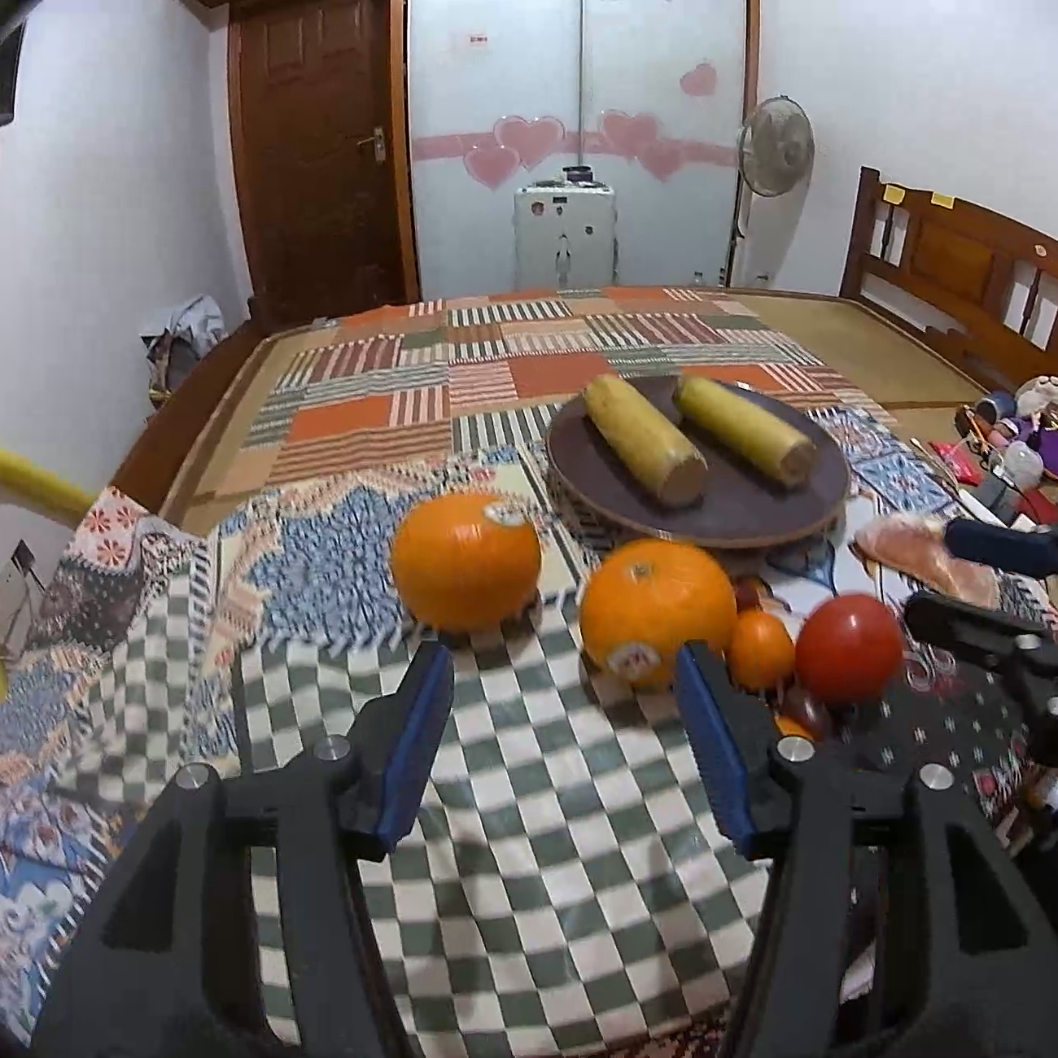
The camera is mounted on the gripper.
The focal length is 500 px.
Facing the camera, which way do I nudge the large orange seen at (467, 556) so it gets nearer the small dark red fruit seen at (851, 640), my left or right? Left
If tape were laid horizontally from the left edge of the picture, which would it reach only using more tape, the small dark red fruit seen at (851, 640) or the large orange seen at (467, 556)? The small dark red fruit
